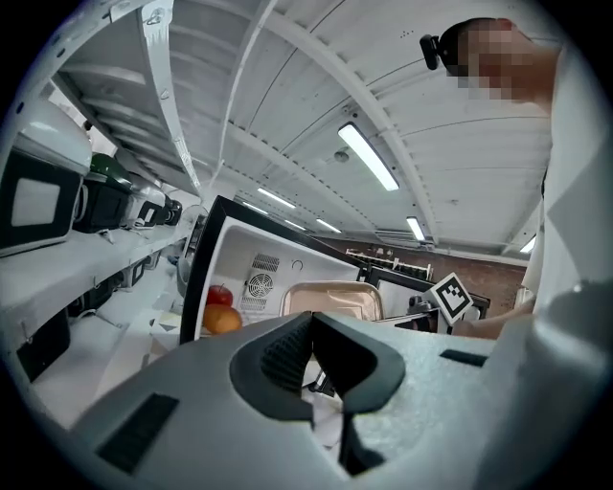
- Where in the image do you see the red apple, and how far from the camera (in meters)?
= (219, 294), 0.3 m
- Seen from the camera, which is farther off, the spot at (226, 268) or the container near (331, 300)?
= spot at (226, 268)
